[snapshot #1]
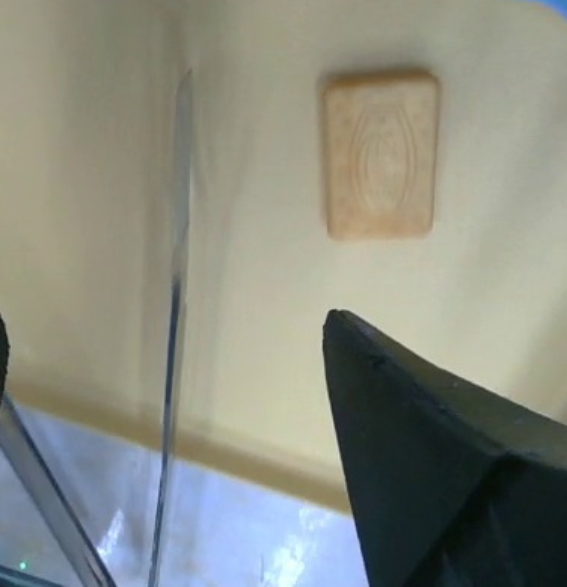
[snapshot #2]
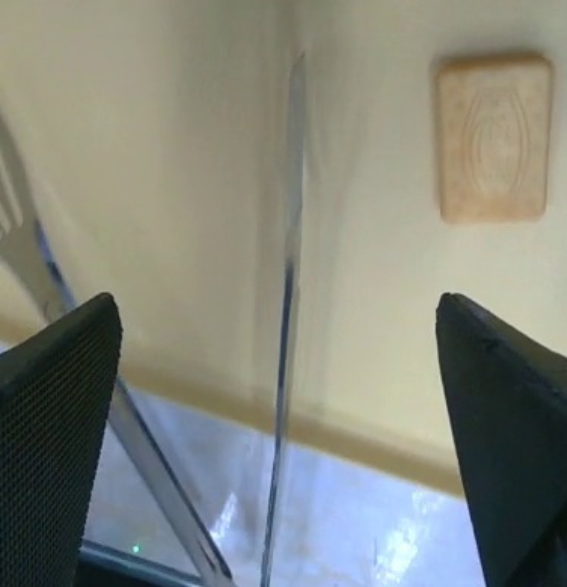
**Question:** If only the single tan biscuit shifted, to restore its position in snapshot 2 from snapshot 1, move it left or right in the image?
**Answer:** right

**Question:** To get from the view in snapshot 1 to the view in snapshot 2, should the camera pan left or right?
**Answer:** left

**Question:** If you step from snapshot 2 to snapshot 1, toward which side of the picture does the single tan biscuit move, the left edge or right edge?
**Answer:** left edge

